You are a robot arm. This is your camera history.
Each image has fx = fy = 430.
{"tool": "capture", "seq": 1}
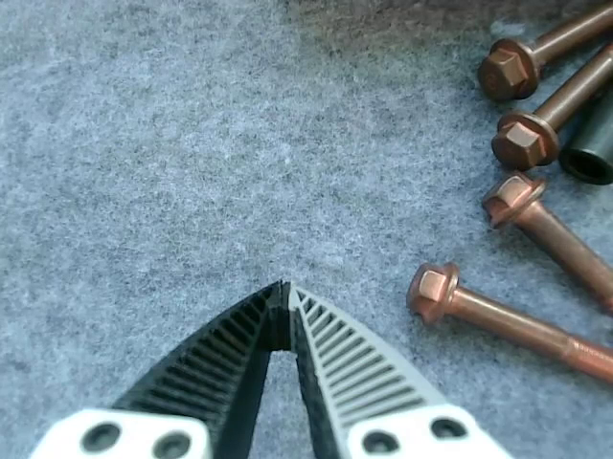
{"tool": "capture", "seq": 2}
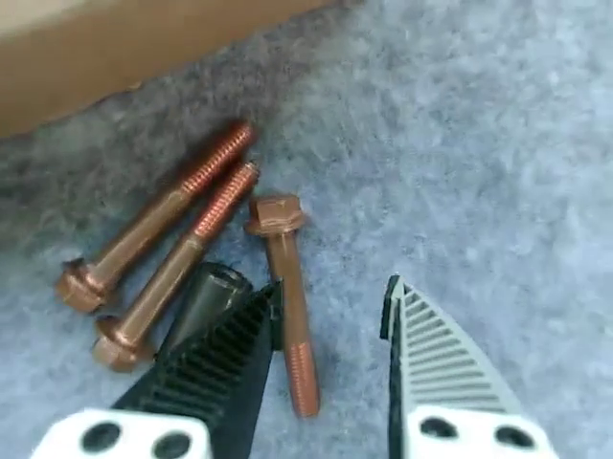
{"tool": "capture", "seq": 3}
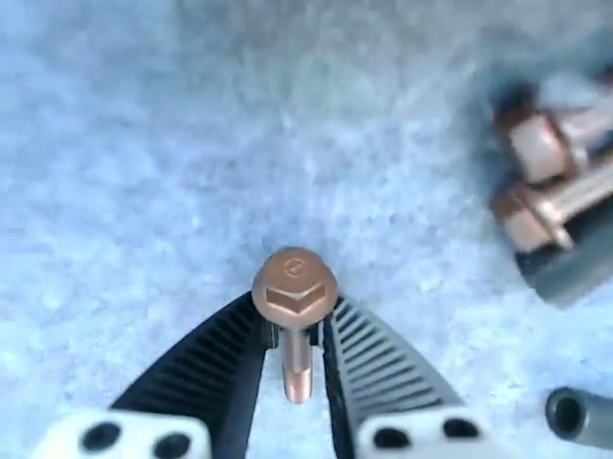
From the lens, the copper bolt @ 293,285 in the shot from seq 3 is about 0.104 metres away.
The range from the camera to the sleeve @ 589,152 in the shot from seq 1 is 0.127 metres.
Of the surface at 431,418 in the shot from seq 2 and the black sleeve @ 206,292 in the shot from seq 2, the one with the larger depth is the black sleeve @ 206,292 in the shot from seq 2.
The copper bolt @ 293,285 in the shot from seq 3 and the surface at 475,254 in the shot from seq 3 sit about 0.051 metres from each other.
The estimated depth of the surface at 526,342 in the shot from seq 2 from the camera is 0.148 metres.
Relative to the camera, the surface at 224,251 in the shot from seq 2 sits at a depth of 0.138 metres.
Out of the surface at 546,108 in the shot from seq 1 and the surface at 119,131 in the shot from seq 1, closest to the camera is the surface at 546,108 in the shot from seq 1.
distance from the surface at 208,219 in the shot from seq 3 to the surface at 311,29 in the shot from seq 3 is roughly 0.053 metres
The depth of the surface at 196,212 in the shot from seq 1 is 0.152 metres.
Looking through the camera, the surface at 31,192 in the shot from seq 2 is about 0.132 metres away.
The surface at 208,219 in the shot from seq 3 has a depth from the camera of 0.110 metres.
